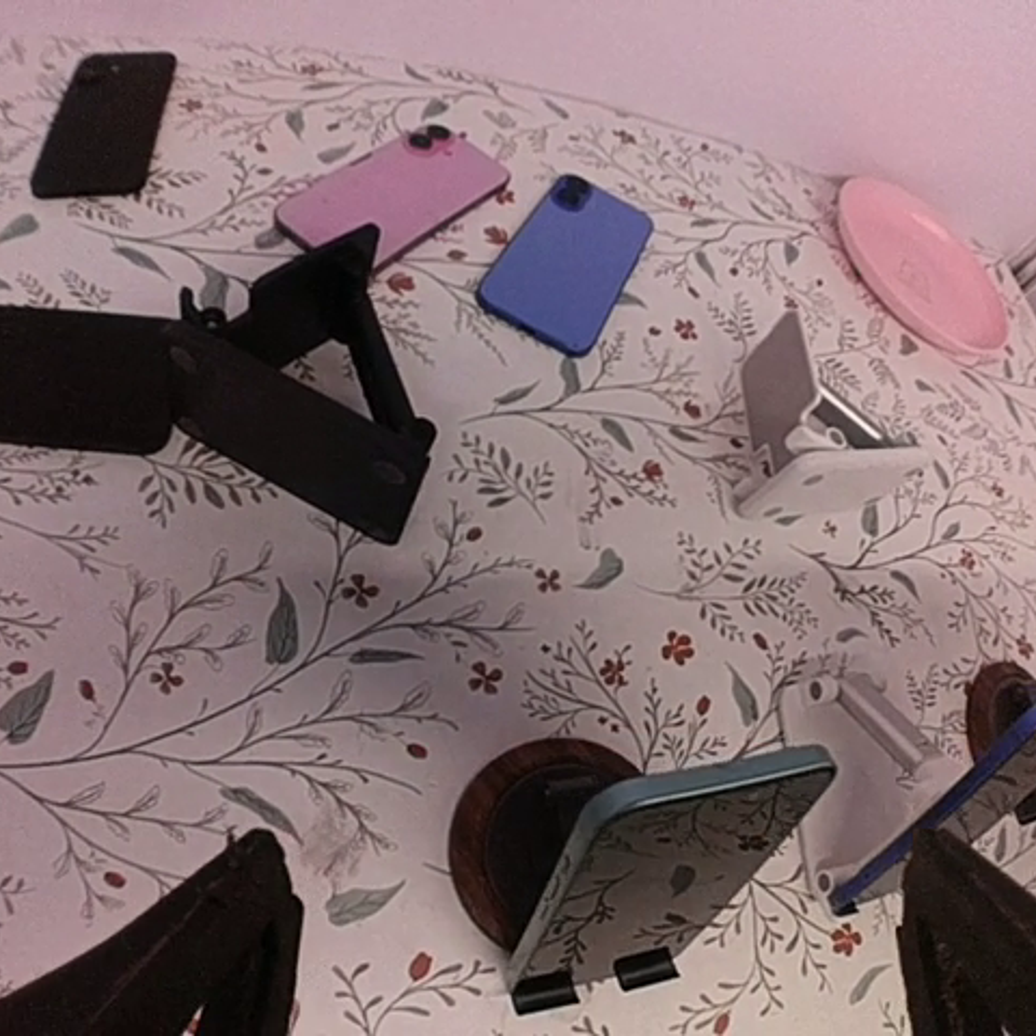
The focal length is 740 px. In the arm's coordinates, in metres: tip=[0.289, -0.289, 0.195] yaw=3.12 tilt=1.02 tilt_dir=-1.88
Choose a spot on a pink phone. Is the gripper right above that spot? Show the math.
Pink phone: at (421, 178)
Going straight down, the gripper lands at: (390, 872)
Gap right in the picture ≈ -0.035 m (as if seen from straight overhead; perspective puts the point's pixel right of the landing spot)
Gap up in the picture ≈ 0.364 m
Picture right, in the arm's axes = (cos(yaw), sin(yaw)) = (cos(3.12), sin(3.12)) = (-1.000, 0.022)
Picture up, in the arm's axes = (-sin(yaw), cos(yaw)) = (-0.022, -1.000)
Move = gap right × picture right + gap up × picture up = -0.035 × (-1.000, 0.022) + 0.364 × (-0.022, -1.000) = (0.027, -0.365) m
Goal = tip + move = (0.289, -0.289) + (0.027, -0.365) = (0.316, -0.654) m
Distance to move = √(0.027² + (-0.365)²) = 0.366 m
Lined up (within 0.02 m)? 0.366 ≥ 0.02, so no
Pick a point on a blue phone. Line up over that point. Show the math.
Blue phone: at (555, 281)
Going straight down, the gripper lands at: (390, 872)
Gap right in the picture ≈ 0.052 m
Gap up in the picture ≈ 0.306 m
Picture right, in the arm's axes = (cos(yaw), sin(yaw)) = (cos(3.12), sin(3.12)) = (-1.000, 0.022)
Picture up, in the arm's axes = (-sin(yaw), cos(yaw)) = (-0.022, -1.000)
Move = gap right × picture right + gap up × picture up = 0.052 × (-1.000, 0.022) + 0.306 × (-0.022, -1.000) = (-0.059, -0.305) m
Goal = tip + move = (0.289, -0.289) + (-0.059, -0.305) = (0.230, -0.594) m
Distance to move = √((-0.059)² + (-0.305)²) = 0.311 m
Lined up to begin with (within 0.02 m)? 0.311 ≥ 0.02, so no
